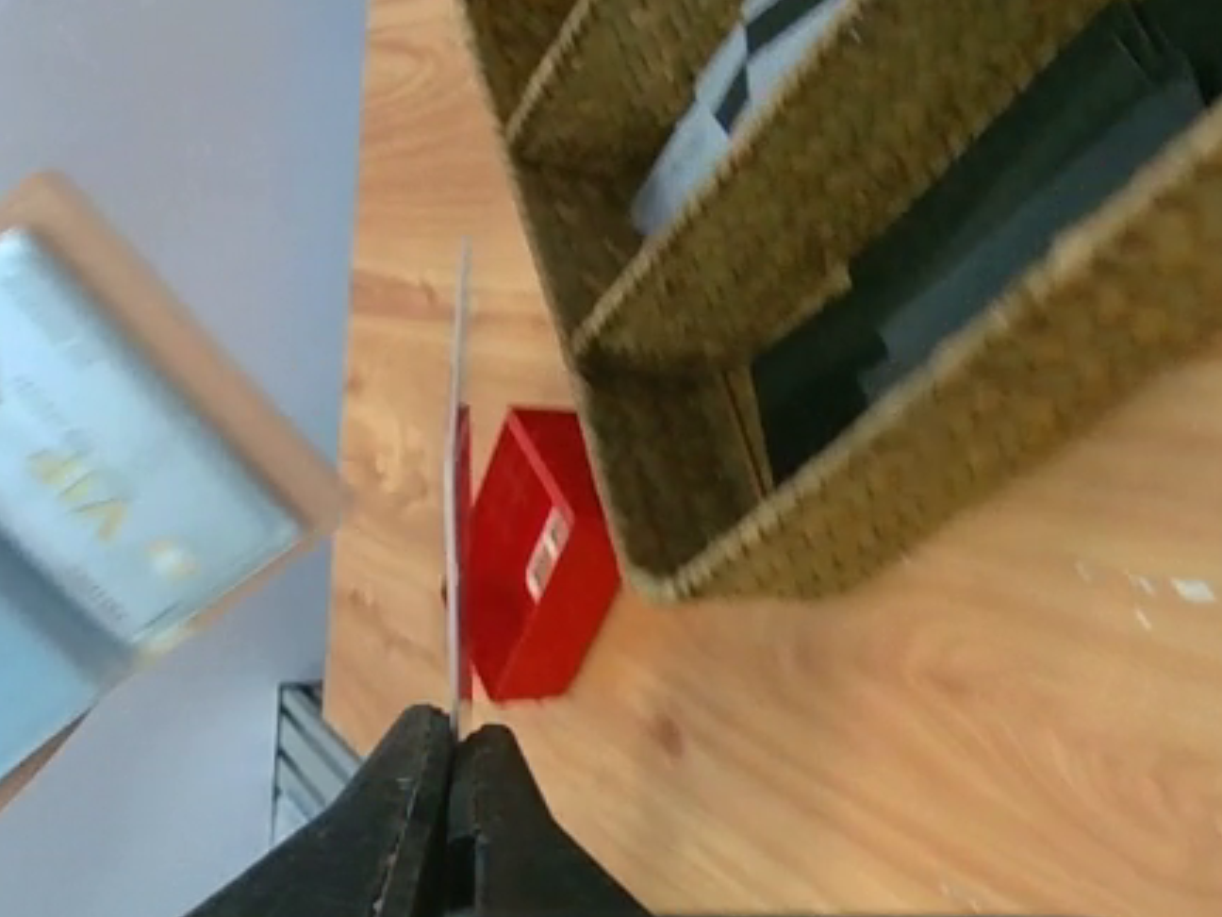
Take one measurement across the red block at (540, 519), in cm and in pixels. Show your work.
Physical span ≈ 11.1 cm
Opposite edges: (540, 408), (540, 697)
Apparent span = 697 - 408 = 289 px
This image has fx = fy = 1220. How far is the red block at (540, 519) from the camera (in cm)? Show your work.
Depth = focal length × physical span / apparent span = 1220 × 11.1 / 289 = 46.9 cm
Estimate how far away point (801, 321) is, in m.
0.348
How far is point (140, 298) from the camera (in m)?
0.269
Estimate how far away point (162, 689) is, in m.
0.771
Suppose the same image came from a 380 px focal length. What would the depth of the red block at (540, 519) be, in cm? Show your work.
Depth = focal length × physical span / apparent span = 380 × 11.1 / 289 = 14.6 cm
